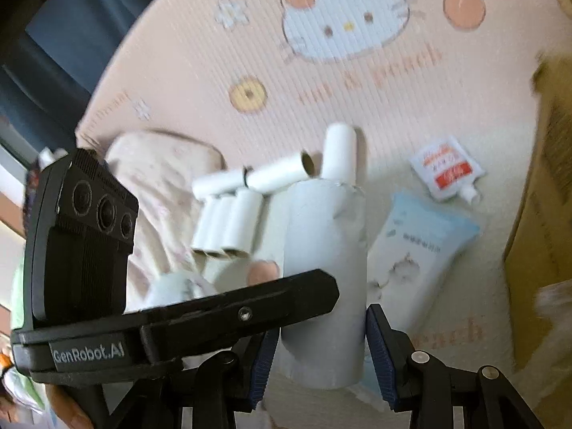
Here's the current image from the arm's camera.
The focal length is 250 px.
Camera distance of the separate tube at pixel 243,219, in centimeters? 33.0 centimeters
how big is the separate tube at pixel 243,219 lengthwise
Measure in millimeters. 102 millimeters
